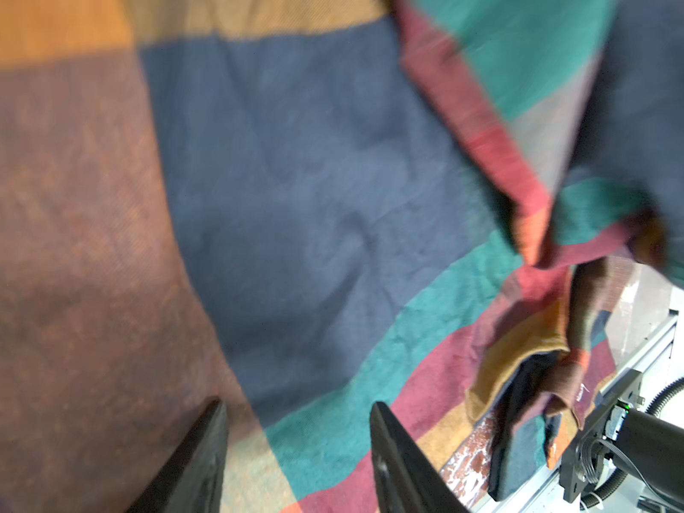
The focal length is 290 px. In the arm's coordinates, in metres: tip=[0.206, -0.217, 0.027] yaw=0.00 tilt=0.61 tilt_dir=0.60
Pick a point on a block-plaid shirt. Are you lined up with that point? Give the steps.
Block-plaid shirt: at (299, 407)
Where the gripper would land if lowered straight down: (277, 398)
Offset right in the image: about 0.009 m
Offset up in the image: about -0.007 m
Image right, in the arm's axes = (cos(yaw), sin(yaw)) = (cos(0.00), sin(0.00)) = (1.000, 0.000)
Image up, in the arm's axes = (-sin(yaw), cos(yaw)) = (0.000, 1.000)
Move = offset right * image right + offset up * image up = 0.009 * (1.000, 0.000) + (-0.007) * (0.000, 1.000) = (0.009, -0.007) m
Goal = tip + move = (0.206, -0.217) + (0.009, -0.007) = (0.215, -0.224) m
Length of the move = sqrt(0.009^2 + (-0.007)^2) = 0.011 m
Lined up (within 0.02 m)? 0.011 < 0.02, so yes
